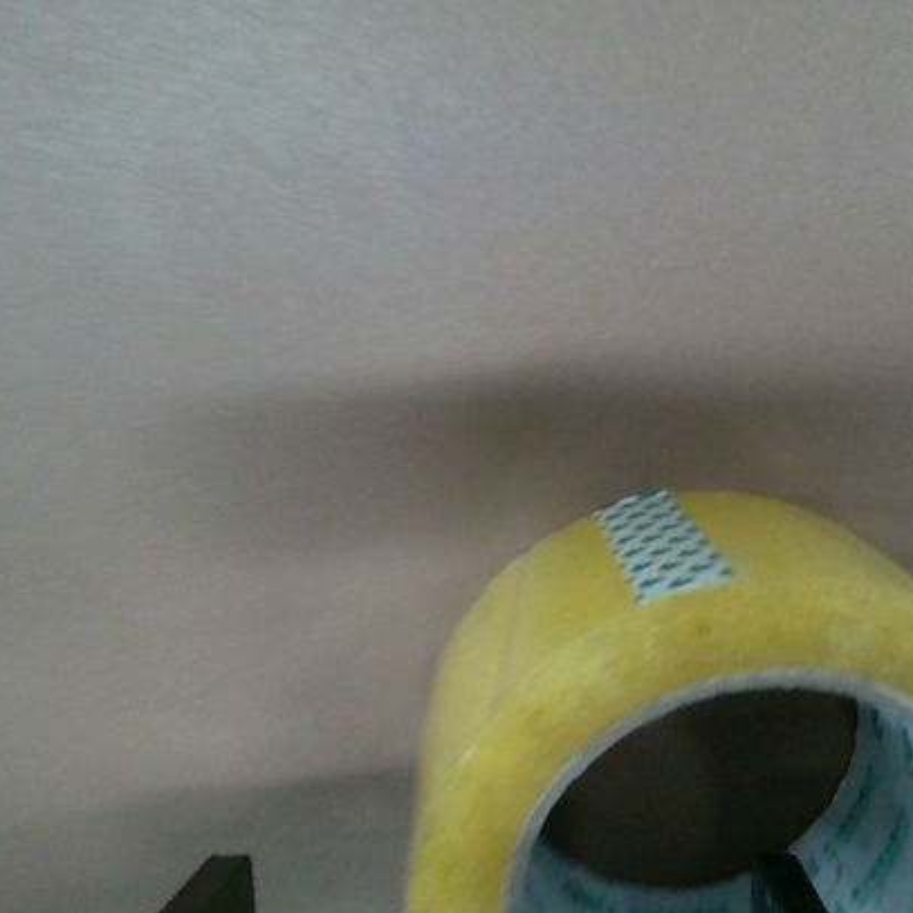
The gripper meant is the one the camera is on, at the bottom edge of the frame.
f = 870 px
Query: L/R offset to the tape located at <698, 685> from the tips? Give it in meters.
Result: right 0.030 meters
